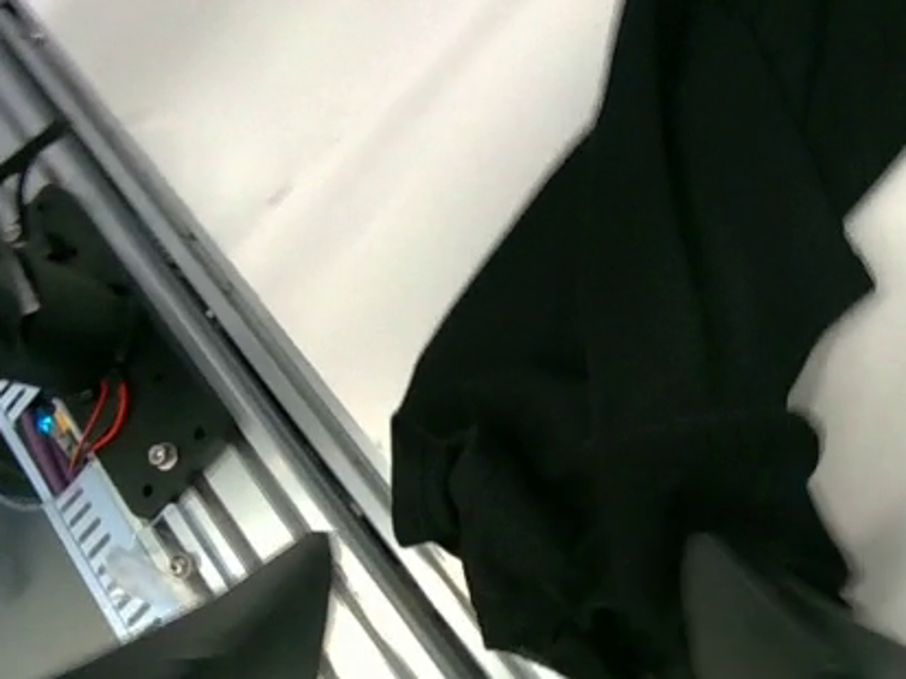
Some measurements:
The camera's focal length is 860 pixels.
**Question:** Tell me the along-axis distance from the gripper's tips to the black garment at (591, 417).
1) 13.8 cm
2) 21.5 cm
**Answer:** 1

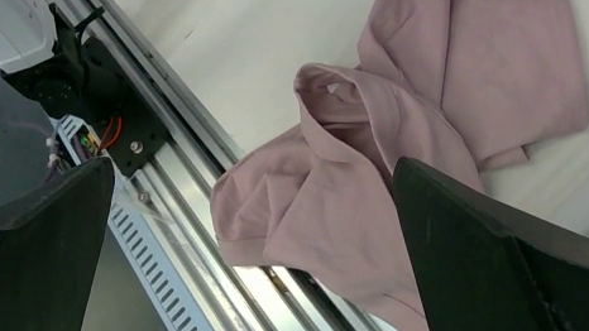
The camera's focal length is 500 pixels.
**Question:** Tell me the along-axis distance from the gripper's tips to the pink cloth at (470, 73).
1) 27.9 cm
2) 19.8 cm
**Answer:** 2

